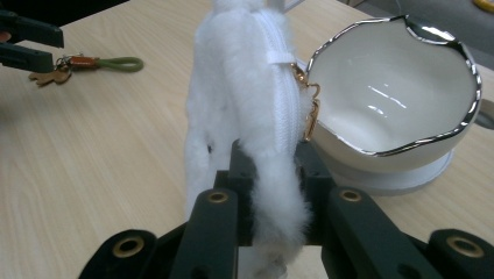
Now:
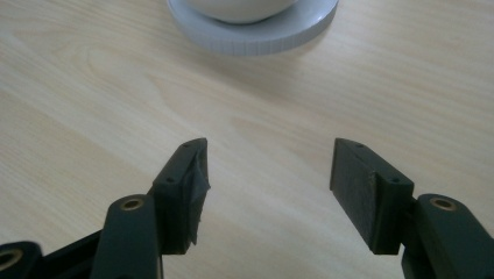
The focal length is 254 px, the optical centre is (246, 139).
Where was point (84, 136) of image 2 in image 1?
hidden
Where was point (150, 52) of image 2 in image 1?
hidden
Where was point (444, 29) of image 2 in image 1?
out of view
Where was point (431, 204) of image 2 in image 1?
on the gripper
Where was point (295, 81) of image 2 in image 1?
hidden
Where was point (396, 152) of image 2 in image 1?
out of view
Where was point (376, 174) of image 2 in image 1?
on the gripper
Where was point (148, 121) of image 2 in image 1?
hidden
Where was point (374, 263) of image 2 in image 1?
out of view
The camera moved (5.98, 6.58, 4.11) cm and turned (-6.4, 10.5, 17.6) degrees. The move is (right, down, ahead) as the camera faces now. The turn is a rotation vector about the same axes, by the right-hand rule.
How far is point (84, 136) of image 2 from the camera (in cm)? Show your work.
Same point in image 1: hidden, so can't triangulate
Depth by eye ≈ 19.0 cm
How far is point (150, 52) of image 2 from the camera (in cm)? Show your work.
Same point in image 1: hidden, so can't triangulate
Depth by eye ≈ 22.7 cm
